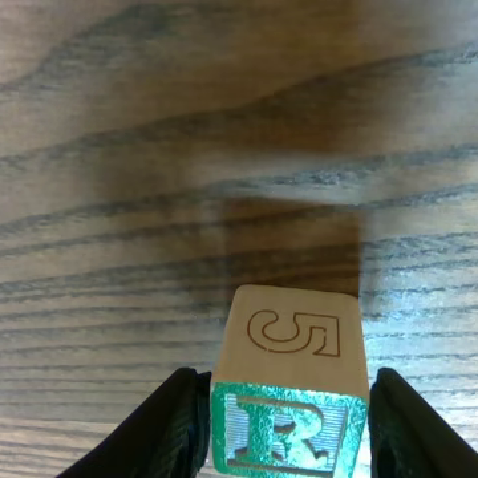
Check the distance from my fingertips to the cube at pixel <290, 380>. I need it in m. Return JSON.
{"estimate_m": 0.016}

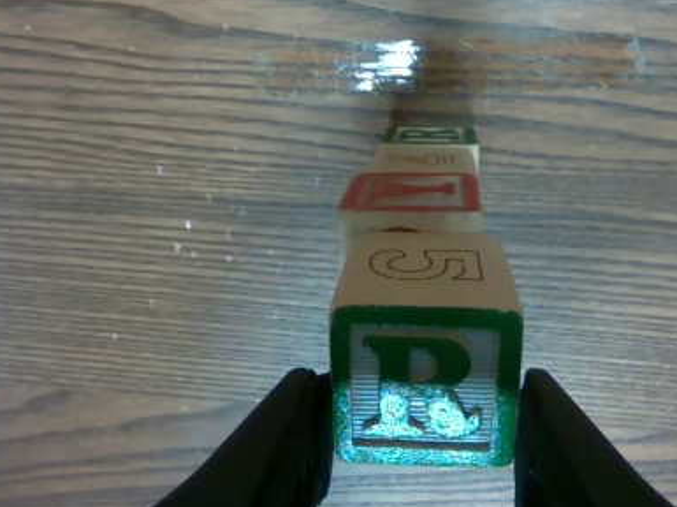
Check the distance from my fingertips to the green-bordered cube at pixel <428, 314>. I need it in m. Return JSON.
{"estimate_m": 0.019}

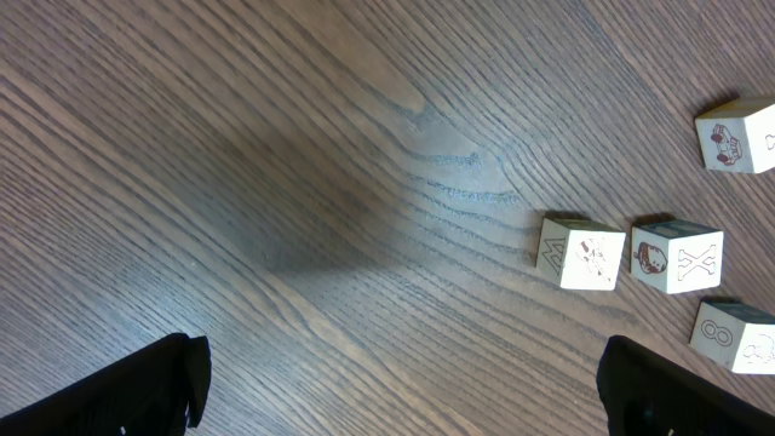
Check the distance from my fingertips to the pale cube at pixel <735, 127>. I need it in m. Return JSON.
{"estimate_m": 0.214}

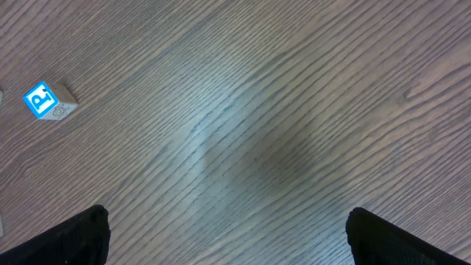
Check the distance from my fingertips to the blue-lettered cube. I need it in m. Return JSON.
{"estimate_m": 0.256}

